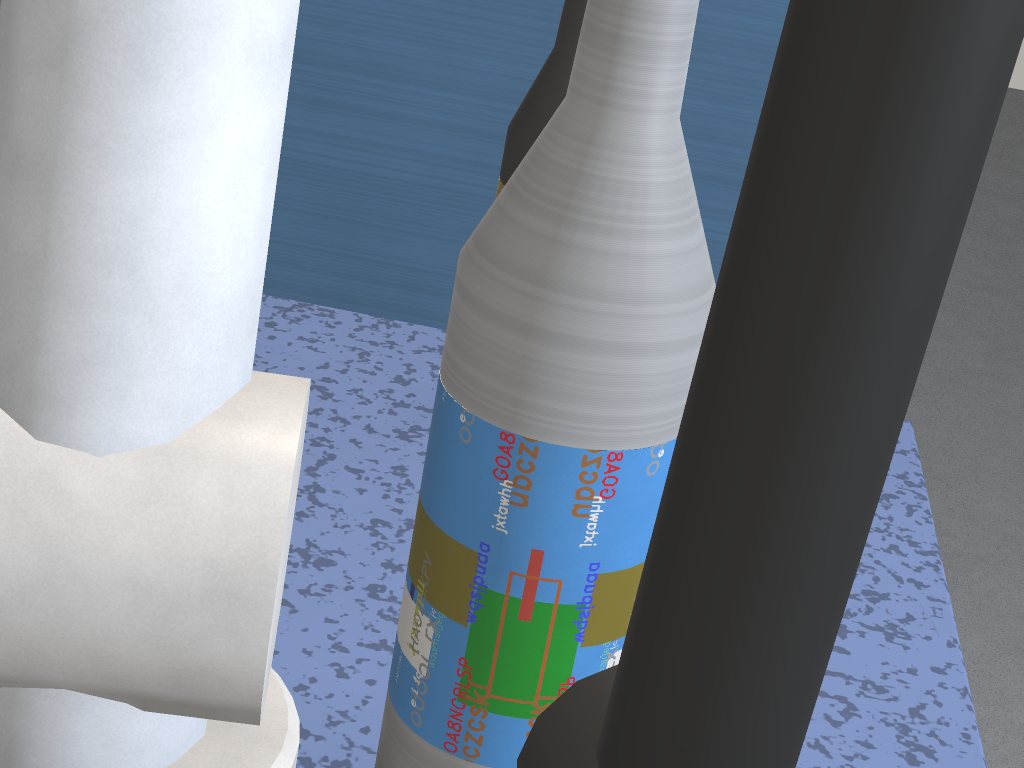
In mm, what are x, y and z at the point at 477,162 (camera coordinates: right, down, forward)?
(-22, -140, 1168)

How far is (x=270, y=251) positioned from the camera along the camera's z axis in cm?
120.7

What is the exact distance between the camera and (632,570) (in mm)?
542

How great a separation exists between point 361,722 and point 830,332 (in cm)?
31.1

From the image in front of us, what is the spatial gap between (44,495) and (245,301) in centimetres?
7.5

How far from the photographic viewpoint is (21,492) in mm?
486

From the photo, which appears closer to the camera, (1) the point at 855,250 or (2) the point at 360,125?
(1) the point at 855,250

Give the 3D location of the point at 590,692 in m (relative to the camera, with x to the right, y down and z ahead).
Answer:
(0.020, 0.077, 0.465)

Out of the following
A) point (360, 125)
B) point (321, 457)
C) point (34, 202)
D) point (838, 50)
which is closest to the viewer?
point (838, 50)

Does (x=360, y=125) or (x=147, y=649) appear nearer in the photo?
(x=147, y=649)

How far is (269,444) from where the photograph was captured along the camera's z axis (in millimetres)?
501

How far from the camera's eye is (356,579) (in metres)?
0.721

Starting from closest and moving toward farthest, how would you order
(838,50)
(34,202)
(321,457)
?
(838,50)
(34,202)
(321,457)

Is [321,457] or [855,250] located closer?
[855,250]

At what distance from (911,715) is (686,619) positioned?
1.039ft

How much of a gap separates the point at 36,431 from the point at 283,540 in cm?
7.1

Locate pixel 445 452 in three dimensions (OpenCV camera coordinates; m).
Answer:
(-0.019, 0.020, 0.536)

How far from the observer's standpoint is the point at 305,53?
115.2 cm

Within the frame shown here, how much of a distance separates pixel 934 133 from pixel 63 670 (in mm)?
278

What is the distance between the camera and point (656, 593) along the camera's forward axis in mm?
418

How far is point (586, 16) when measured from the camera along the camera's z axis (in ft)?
1.636

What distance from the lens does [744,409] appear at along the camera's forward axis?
0.390 meters

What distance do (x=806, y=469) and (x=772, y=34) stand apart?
2.517 feet
